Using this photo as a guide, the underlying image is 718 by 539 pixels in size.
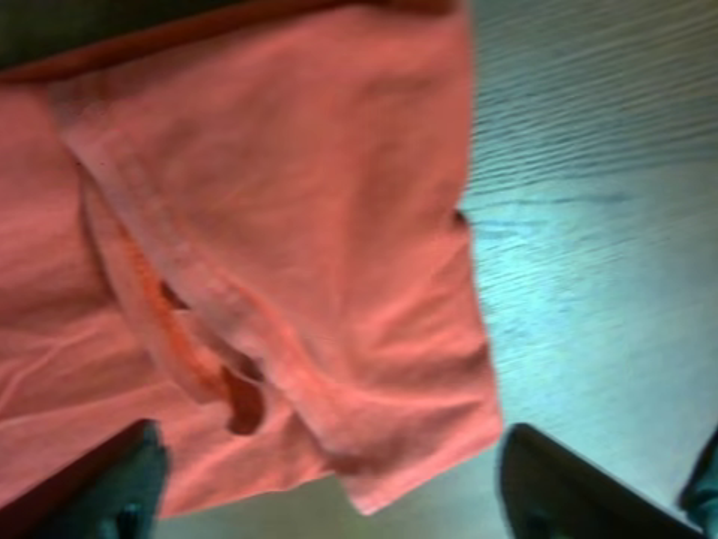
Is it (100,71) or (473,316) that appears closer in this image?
(100,71)

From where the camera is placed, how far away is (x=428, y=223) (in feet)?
0.595

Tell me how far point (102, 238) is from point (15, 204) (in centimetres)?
3.0

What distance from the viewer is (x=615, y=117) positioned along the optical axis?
0.626ft

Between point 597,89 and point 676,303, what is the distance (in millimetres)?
134

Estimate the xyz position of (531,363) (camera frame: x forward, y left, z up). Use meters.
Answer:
(0.257, -0.089, -0.049)

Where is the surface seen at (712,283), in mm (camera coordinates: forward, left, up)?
(254, -178, -7)

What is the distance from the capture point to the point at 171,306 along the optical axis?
178 millimetres

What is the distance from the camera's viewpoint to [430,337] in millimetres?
208

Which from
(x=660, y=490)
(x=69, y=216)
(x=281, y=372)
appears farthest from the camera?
(x=660, y=490)

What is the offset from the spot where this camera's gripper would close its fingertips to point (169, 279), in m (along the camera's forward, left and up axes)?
(0.071, 0.060, 0.031)

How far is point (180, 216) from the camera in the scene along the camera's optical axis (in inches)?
6.27

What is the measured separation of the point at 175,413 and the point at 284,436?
55 millimetres

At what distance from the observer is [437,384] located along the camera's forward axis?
0.217m

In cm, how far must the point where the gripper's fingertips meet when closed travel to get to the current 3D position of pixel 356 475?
14.4

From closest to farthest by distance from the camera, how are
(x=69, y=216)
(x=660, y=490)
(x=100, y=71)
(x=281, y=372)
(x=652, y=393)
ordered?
(x=100, y=71), (x=69, y=216), (x=281, y=372), (x=652, y=393), (x=660, y=490)

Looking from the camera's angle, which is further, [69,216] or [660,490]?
[660,490]

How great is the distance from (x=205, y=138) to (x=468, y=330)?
0.132m

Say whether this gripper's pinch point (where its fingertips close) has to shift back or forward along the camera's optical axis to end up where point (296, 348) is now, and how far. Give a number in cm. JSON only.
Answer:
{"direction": "forward", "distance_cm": 9.7}

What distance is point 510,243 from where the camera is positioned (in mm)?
212

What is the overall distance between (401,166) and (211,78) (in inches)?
2.70

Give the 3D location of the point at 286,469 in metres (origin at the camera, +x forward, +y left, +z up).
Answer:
(0.249, 0.038, -0.103)

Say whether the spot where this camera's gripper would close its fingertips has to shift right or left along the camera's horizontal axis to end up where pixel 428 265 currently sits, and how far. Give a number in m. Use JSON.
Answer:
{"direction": "right", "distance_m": 0.032}

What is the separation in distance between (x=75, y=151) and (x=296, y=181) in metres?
0.070

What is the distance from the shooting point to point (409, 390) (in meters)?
0.216

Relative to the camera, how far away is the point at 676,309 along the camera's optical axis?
0.847ft

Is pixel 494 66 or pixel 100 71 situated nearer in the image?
pixel 100 71
